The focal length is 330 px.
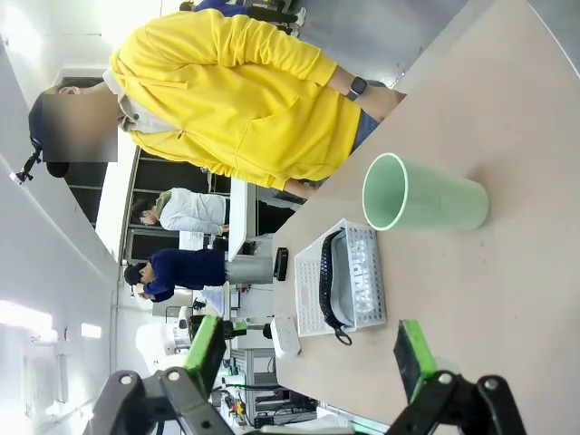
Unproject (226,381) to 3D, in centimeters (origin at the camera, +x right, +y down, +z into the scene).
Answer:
(-49.0, 118.3, 227.4)

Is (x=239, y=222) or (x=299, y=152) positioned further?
(x=239, y=222)

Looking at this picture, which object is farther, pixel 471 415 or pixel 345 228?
pixel 345 228

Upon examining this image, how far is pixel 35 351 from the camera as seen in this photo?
2076 mm

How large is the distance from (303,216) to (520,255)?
745mm

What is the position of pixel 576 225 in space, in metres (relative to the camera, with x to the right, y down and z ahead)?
(0.303, 0.000, 0.255)

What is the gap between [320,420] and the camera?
94.3 centimetres

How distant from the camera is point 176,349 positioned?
883 mm

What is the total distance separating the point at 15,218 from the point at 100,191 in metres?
3.10

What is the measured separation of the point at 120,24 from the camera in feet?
8.30

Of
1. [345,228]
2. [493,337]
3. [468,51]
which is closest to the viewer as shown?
[493,337]

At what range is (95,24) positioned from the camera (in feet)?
7.92

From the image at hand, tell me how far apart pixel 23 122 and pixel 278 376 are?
2.78 metres

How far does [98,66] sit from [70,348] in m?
3.12

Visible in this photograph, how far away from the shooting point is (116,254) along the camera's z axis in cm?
490.9

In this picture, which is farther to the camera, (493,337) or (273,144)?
(273,144)

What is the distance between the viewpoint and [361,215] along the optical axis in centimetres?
69.5

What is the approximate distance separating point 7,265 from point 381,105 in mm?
2715

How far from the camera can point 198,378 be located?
0.340ft

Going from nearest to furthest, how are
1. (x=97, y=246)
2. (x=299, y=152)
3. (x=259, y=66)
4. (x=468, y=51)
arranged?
1. (x=468, y=51)
2. (x=259, y=66)
3. (x=299, y=152)
4. (x=97, y=246)

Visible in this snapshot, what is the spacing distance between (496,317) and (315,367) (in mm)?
597

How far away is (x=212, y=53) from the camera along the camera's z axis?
667 mm

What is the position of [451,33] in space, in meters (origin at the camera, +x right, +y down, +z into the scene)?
(0.749, -0.888, 1.222)
